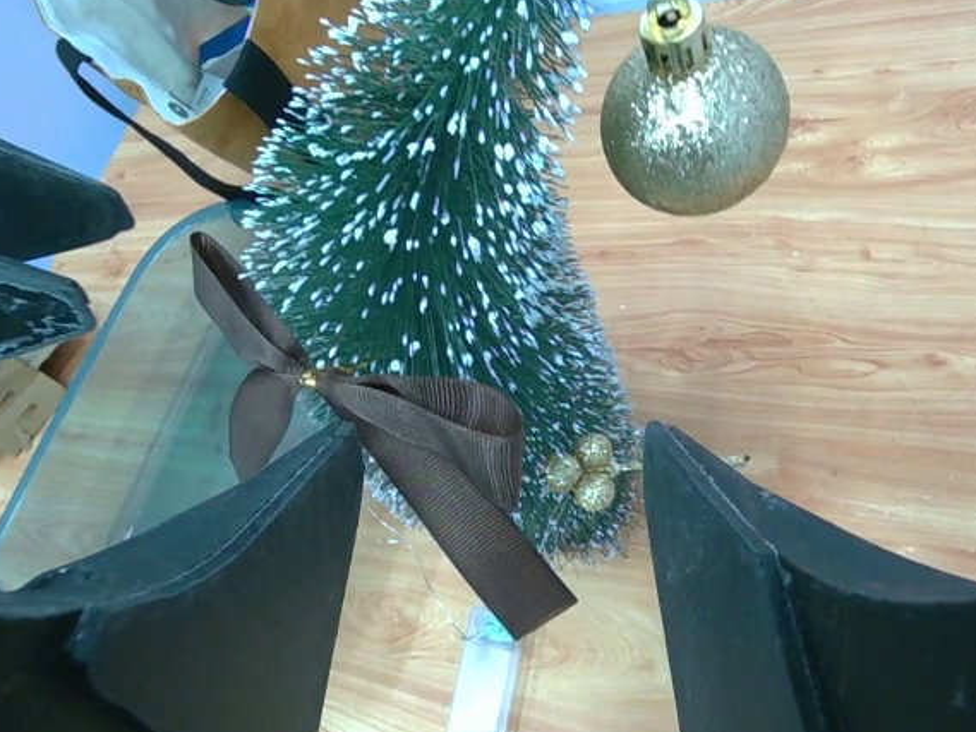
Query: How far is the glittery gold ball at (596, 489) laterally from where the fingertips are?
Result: right 3.9 cm
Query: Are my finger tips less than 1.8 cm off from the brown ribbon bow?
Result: yes
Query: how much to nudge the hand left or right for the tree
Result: left 1.2 cm
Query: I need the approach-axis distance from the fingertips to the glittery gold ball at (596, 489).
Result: 4.6 cm
